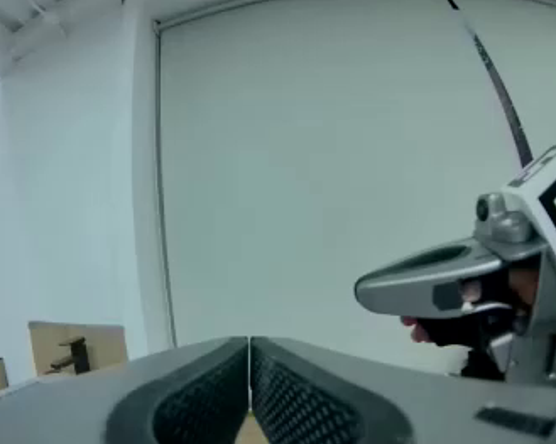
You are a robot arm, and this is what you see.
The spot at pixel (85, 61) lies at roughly 97.3 centimetres from the camera.
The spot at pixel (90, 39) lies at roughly 99.5 centimetres from the camera.
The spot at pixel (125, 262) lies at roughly 81.7 centimetres from the camera.
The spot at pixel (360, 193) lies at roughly 98.5 centimetres from the camera.
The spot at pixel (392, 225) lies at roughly 96.9 centimetres from the camera.
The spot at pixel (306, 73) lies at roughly 104.3 centimetres from the camera.
